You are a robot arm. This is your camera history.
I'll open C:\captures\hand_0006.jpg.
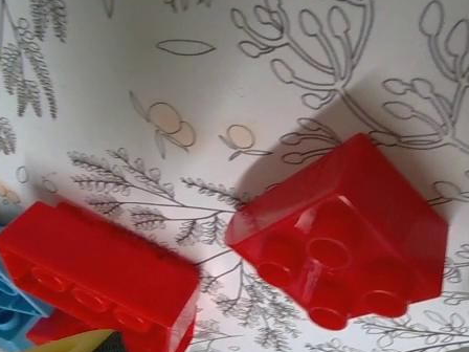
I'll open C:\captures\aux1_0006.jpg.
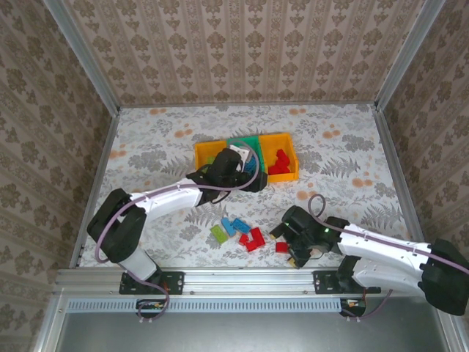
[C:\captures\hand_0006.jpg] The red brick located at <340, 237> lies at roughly 7.4 cm from the camera.
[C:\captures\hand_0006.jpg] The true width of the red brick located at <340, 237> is 3.8 cm.
